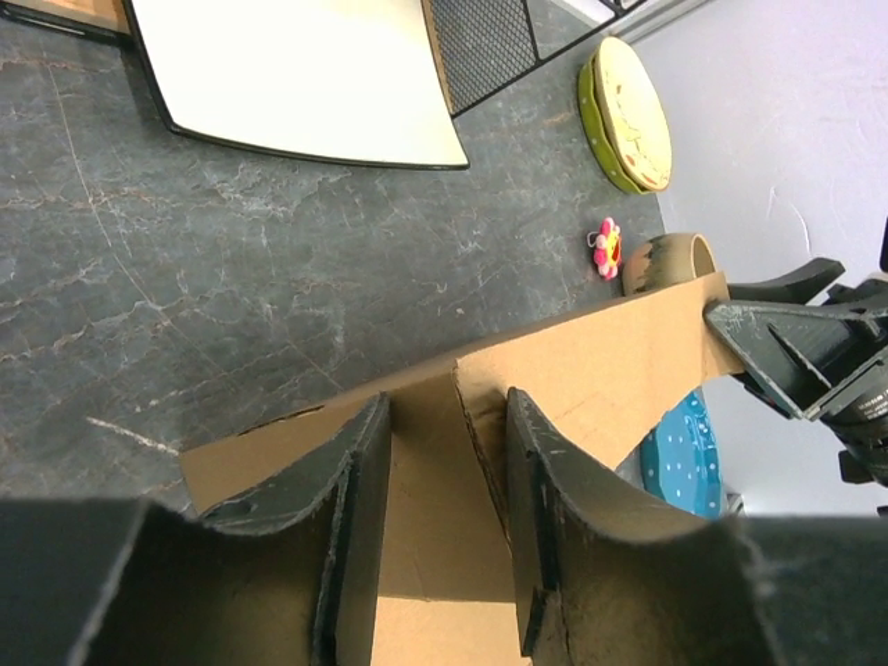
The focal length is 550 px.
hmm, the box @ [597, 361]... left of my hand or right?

Right

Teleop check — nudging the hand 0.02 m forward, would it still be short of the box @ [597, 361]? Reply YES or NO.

YES

